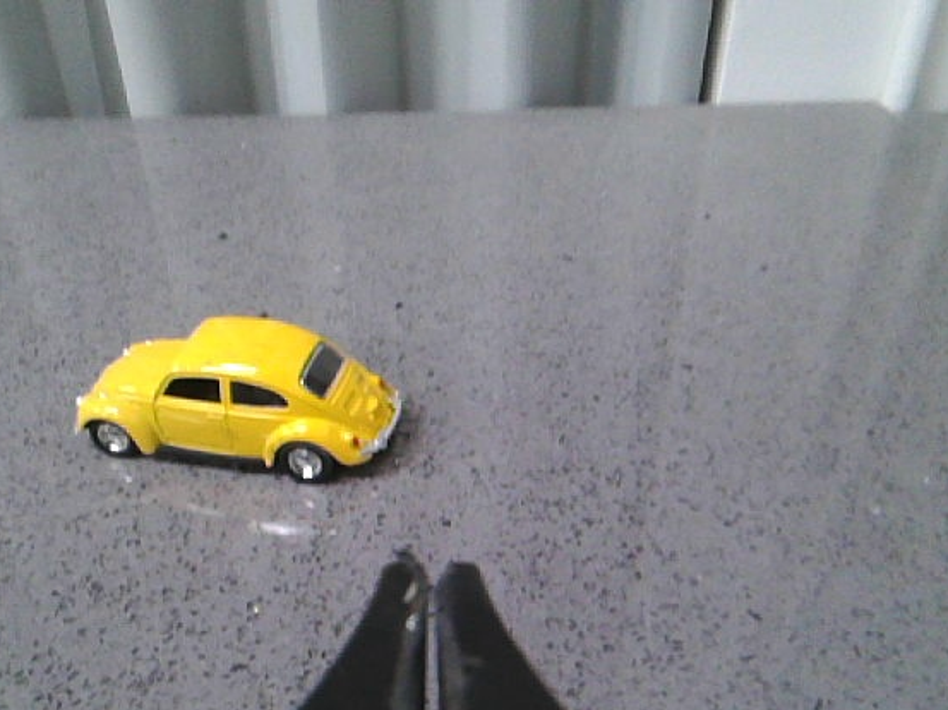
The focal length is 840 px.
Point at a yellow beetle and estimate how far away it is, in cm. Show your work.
Location: (254, 386)
Edge pixels: (101, 375), (399, 415)
Apparent size = sqrt((399 - 101)^2 + (415 - 375)^2) = 301 px
Real size: about 10.4 cm
Distance = focal length * real size / apparent size = 840 * 10.4 / 301 = 29.0 cm
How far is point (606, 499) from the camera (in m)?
0.269
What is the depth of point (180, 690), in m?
0.217
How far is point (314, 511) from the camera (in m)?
0.269
